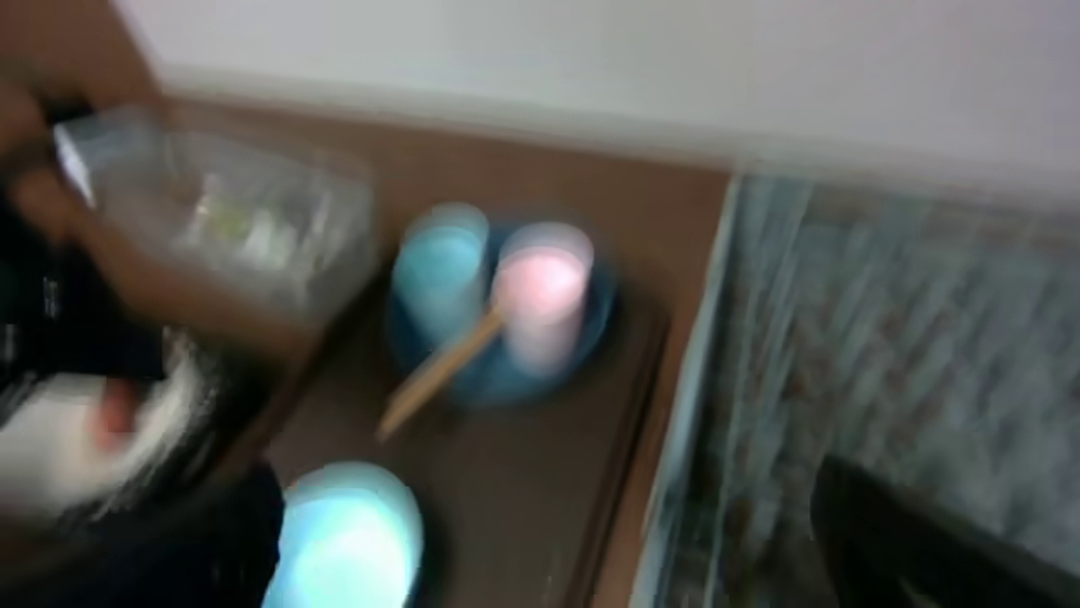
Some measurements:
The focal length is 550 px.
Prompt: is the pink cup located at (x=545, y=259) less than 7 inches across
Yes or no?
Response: Yes

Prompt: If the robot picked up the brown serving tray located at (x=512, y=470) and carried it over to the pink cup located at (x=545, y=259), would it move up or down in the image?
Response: up

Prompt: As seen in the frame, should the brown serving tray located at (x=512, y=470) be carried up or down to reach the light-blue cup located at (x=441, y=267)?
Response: up

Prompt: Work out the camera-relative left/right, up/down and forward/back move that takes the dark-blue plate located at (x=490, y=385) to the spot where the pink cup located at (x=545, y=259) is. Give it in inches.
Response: right: 1.9, then up: 4.3, then back: 0.1

